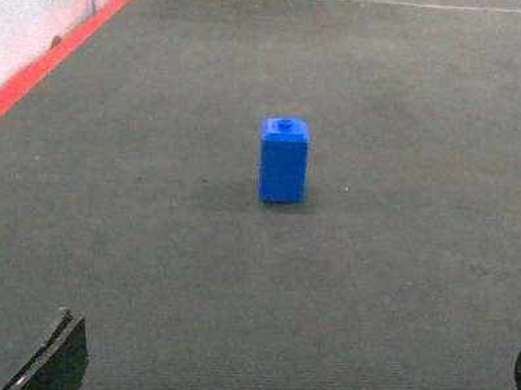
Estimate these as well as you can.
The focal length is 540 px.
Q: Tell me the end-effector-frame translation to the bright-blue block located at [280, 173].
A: 1.2 centimetres right, 18.1 centimetres down, 39.4 centimetres forward.
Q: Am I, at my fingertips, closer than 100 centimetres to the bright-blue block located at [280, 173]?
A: Yep.
